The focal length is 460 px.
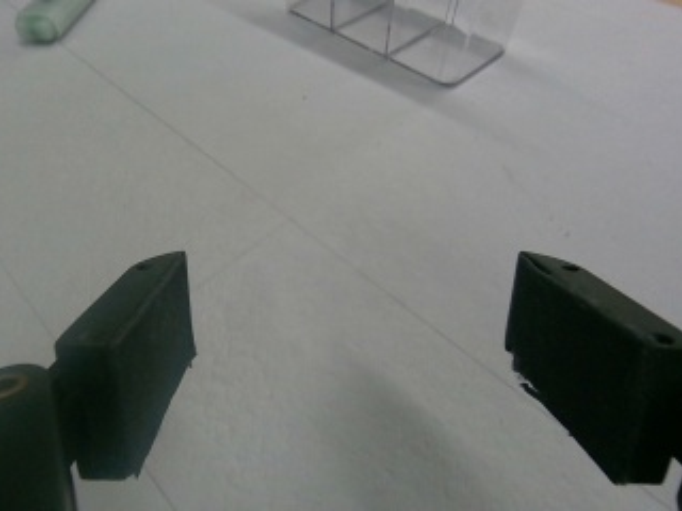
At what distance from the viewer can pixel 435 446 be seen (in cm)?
13.6

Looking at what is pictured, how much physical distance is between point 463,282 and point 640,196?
0.312ft

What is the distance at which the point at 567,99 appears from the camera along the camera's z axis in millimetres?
246

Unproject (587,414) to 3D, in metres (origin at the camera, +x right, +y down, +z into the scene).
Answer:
(0.042, 0.027, 0.082)

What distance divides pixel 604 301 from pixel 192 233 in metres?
0.143

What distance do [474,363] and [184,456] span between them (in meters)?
0.094

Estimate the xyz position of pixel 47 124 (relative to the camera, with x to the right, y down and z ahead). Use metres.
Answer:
(-0.144, -0.064, 0.216)

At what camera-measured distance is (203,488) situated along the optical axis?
0.409 ft

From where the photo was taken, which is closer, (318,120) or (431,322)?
(431,322)

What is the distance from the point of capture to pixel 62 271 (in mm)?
165

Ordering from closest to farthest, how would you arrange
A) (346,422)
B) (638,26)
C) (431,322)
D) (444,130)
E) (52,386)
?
1. (52,386)
2. (346,422)
3. (431,322)
4. (444,130)
5. (638,26)

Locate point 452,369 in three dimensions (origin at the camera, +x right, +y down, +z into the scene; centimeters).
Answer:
(3.6, 3.7, 15.1)

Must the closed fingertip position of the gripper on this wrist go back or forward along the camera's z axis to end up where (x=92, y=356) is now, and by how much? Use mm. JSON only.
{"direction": "back", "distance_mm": 50}

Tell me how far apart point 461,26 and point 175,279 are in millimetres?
204

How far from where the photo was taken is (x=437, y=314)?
0.163 meters

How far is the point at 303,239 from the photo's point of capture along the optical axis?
18.0cm

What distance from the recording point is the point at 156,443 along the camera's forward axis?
13.1 cm

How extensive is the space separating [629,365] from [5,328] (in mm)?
176

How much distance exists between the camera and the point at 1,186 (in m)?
0.189

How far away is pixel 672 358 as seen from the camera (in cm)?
6.9

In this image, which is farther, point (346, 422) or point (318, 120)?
point (318, 120)

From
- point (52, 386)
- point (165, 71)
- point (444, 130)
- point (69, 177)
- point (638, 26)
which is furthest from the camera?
point (638, 26)

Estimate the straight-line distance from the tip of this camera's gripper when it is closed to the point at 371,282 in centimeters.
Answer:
5.8

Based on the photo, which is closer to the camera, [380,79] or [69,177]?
[69,177]

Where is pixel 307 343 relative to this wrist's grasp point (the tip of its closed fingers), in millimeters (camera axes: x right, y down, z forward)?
(-12, 23, 41)

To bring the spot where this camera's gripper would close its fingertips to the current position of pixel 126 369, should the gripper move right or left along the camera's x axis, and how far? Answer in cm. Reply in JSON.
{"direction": "left", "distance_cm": 3.2}
